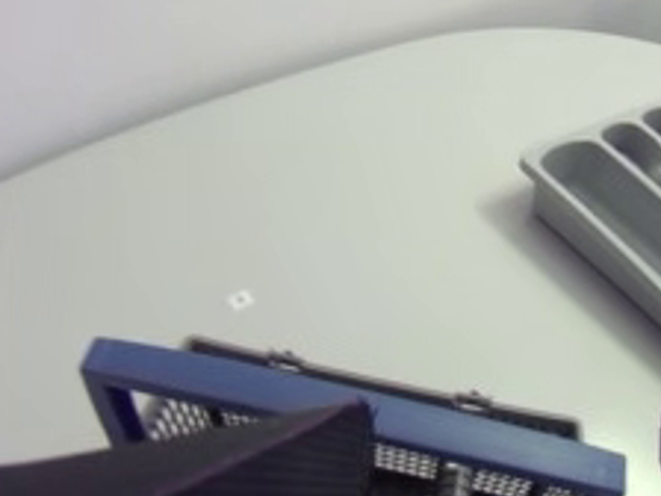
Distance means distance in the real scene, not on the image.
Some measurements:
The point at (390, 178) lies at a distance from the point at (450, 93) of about 0.165 m.
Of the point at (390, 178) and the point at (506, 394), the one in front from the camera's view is the point at (506, 394).
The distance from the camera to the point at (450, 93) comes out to 0.725 m.
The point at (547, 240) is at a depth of 0.569 m.
